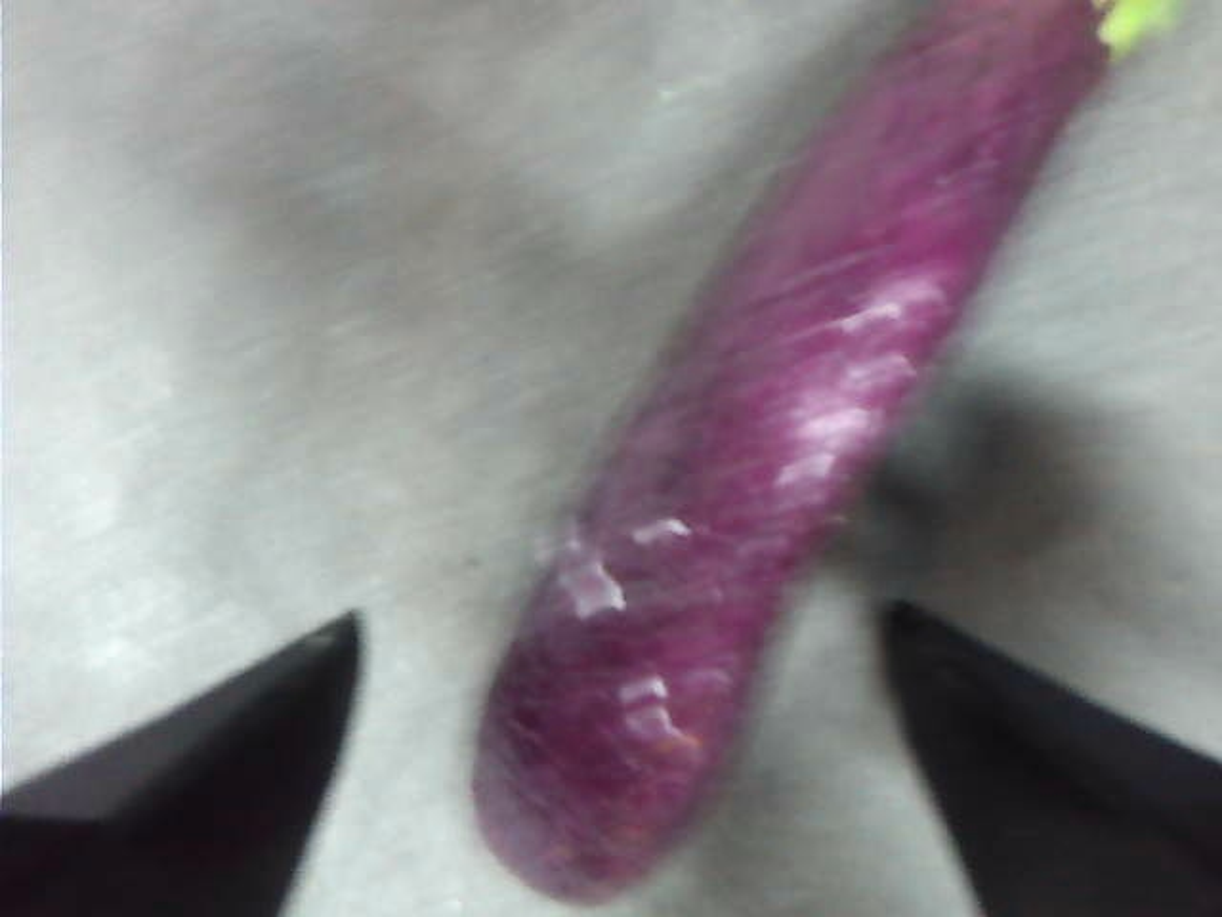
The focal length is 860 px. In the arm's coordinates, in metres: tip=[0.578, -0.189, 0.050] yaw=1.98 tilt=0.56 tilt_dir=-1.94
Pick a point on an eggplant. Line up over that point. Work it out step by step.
Eggplant: pixel (764, 516)
Spot straight below the gripper: (624, 634)
Offset right in the picture ≈ 0.025 m
Offset up in the picture ≈ 0.018 m
Picture right, in the arm's axes = (cos(yaw), sin(yaw)) = (cos(1.98), sin(1.98)) = (-0.398, 0.917)
Picture up, in the arm's axes = (-sin(yaw), cos(yaw)) = (-0.917, -0.398)
Move = offset right · picture right + offset up · picture up = 0.025 · (-0.398, 0.917) + 0.018 · (-0.917, -0.398) = (-0.026, 0.016) m
Target = tip + move = (0.578, -0.189) + (-0.026, 0.016) = (0.552, -0.173) m
Distance to move = √((-0.026)² + 0.016²) = 0.031 m
Already lined up (within 0.02 m)? 0.031 ≥ 0.02, so no
